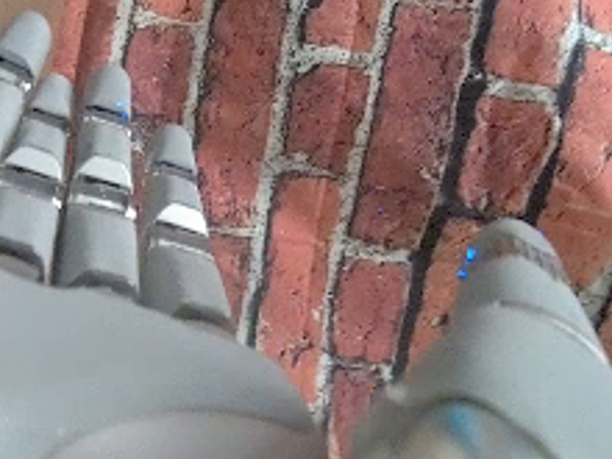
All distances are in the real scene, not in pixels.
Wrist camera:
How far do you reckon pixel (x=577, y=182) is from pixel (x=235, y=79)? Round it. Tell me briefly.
That's roughly 27 cm.
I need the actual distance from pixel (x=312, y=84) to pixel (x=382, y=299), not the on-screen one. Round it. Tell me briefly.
18 cm
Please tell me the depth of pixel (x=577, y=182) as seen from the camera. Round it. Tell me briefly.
Roughly 53 cm.
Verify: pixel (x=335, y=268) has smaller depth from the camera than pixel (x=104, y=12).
no
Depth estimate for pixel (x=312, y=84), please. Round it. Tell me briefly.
Pixel (x=312, y=84) sits about 50 cm away.
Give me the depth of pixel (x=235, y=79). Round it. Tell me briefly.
Pixel (x=235, y=79) sits about 50 cm away.
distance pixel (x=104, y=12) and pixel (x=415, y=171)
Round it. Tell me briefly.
Estimated: 28 cm.
